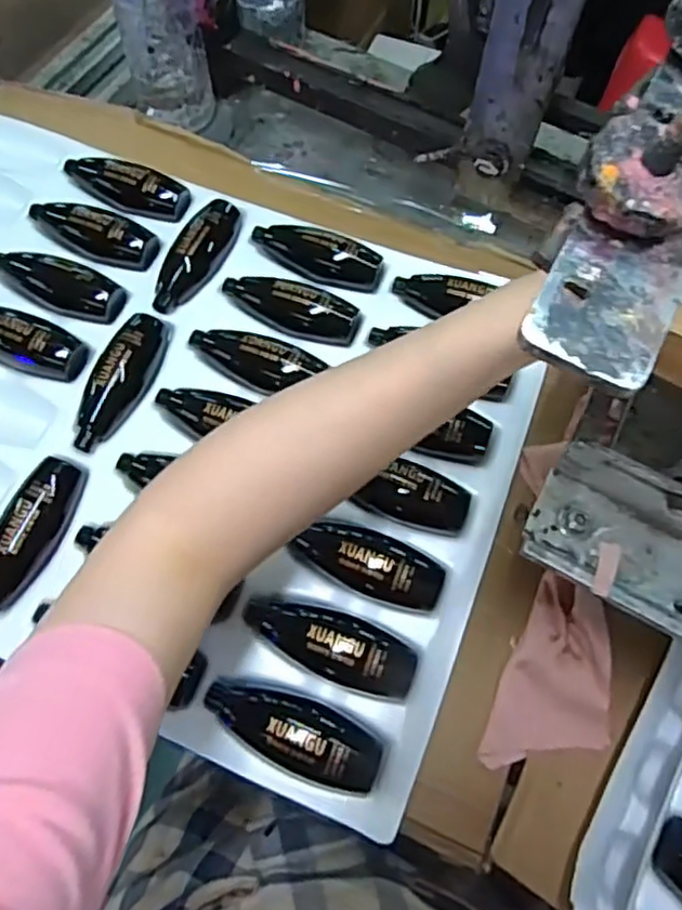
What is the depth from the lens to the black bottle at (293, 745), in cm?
39.6
